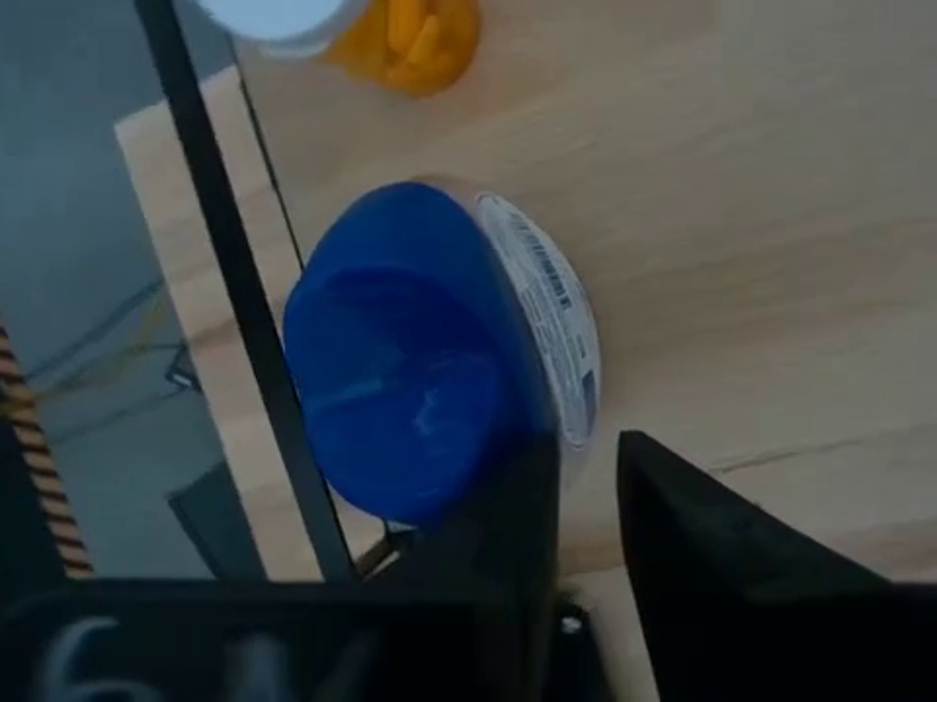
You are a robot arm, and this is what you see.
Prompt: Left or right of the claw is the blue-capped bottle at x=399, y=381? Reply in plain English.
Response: With the gripper as reference, the blue-capped bottle at x=399, y=381 sits to the left.

